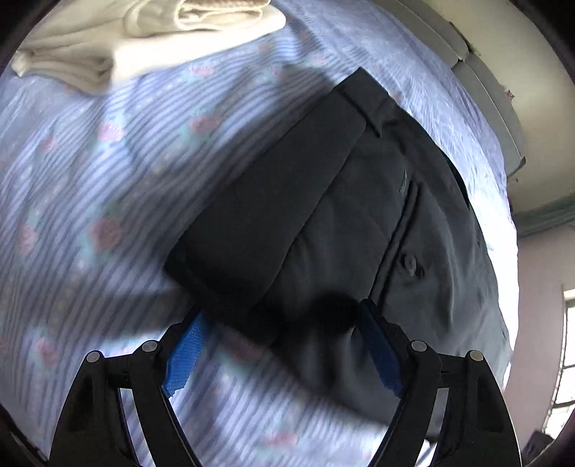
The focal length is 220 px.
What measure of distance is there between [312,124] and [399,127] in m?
0.103

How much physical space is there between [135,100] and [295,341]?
0.561ft

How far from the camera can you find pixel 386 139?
15.5 cm

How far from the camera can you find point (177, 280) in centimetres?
8.9

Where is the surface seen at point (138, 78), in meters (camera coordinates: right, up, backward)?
(-0.101, 0.114, -0.096)

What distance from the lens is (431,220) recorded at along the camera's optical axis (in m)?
0.150

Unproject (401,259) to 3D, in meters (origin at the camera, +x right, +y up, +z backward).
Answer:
(0.079, -0.011, -0.134)

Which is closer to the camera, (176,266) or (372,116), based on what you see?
(176,266)

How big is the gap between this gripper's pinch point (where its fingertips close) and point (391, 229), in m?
0.083

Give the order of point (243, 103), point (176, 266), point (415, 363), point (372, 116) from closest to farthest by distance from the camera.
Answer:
point (415, 363)
point (176, 266)
point (243, 103)
point (372, 116)

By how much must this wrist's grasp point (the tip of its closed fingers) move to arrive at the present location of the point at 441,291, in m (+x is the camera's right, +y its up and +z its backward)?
(0.126, -0.004, -0.011)

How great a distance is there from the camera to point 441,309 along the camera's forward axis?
14.1cm

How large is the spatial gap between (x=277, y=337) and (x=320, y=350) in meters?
0.024

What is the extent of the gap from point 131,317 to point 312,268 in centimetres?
9.0

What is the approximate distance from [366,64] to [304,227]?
0.295 metres

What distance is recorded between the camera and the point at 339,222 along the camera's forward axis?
11.9 centimetres

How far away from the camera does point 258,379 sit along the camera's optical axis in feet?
0.338

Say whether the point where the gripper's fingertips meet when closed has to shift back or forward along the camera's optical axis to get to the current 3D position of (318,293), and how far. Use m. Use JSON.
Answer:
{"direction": "back", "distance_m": 0.024}

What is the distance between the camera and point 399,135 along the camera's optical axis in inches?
6.42

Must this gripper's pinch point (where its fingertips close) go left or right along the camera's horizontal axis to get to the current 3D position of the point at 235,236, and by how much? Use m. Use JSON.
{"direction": "left", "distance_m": 0.021}

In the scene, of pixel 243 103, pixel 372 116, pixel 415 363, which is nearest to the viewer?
pixel 415 363

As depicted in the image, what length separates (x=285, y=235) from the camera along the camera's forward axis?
0.101 m

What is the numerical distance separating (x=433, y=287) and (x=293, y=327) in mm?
117

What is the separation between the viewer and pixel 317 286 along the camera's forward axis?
0.350 ft

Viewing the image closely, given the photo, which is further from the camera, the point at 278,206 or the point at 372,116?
the point at 372,116

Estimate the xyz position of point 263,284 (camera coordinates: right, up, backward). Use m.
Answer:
(-0.009, -0.018, -0.095)
